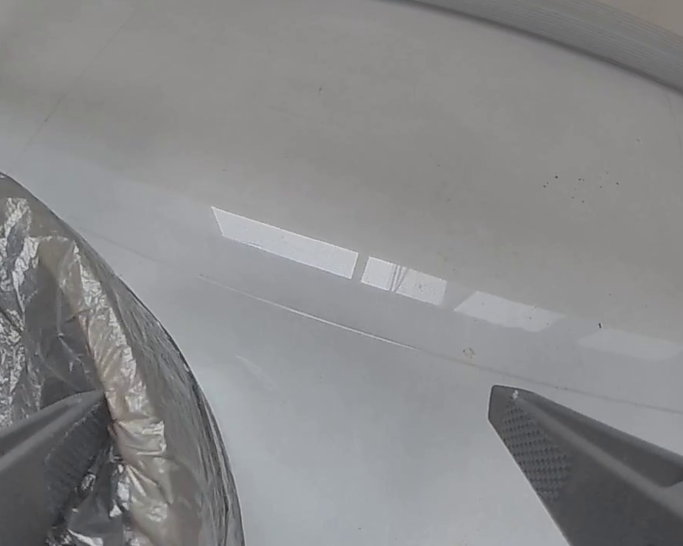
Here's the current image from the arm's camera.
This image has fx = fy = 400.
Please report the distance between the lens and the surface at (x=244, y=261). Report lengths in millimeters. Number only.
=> 349
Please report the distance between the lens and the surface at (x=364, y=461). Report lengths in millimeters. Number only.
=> 306
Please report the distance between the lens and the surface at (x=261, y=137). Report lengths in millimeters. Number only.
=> 391
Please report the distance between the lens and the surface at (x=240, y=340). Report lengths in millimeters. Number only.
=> 329
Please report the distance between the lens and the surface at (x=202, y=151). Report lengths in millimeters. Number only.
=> 383
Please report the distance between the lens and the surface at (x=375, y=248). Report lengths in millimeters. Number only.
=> 359
